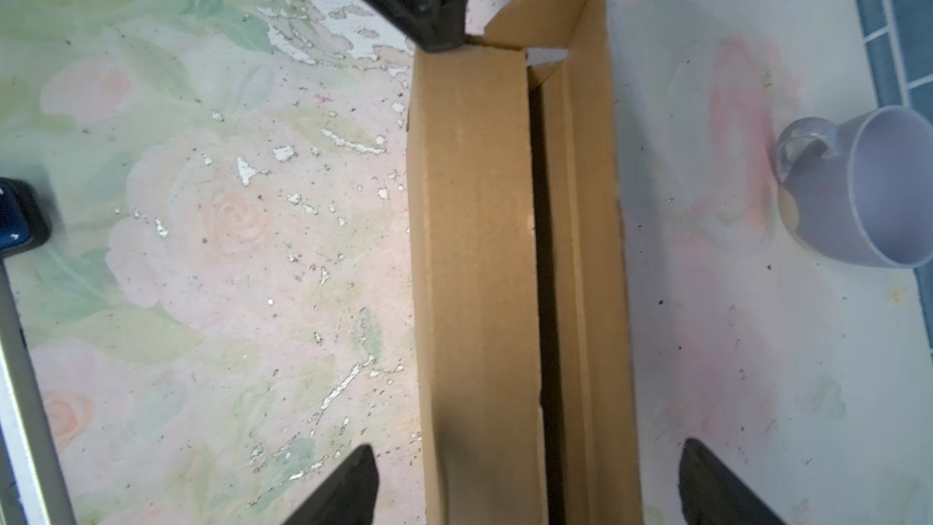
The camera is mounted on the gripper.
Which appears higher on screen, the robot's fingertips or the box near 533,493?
The robot's fingertips
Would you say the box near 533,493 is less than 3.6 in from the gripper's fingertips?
Yep
